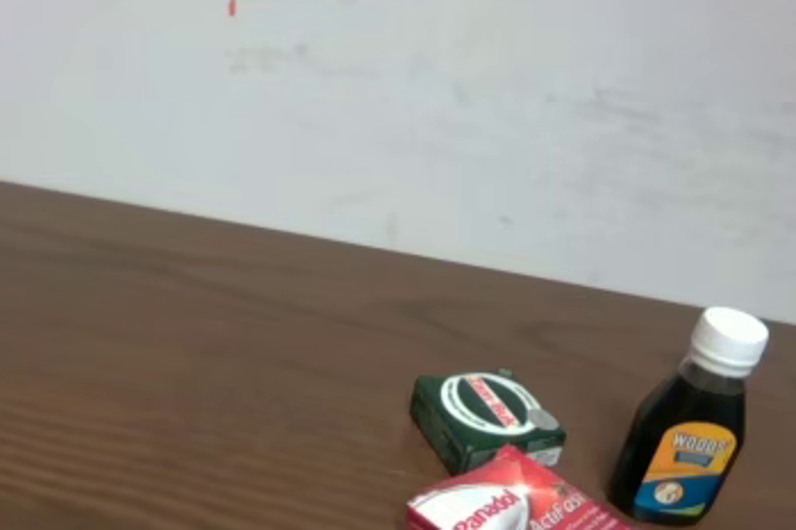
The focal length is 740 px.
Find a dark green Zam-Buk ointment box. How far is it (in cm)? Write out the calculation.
Location: (481, 415)
Edges: (418, 427), (552, 415)
Span in pixels = √((552 - 418)² + (427 - 415)²) = 135 px
Real span ≈ 7.2 cm
Depth = focal length × real span / span in pixels = 740 × 7.2 / 135 = 39.5 cm
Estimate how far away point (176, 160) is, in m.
0.600
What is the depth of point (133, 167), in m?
0.608
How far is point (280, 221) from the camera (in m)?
0.616
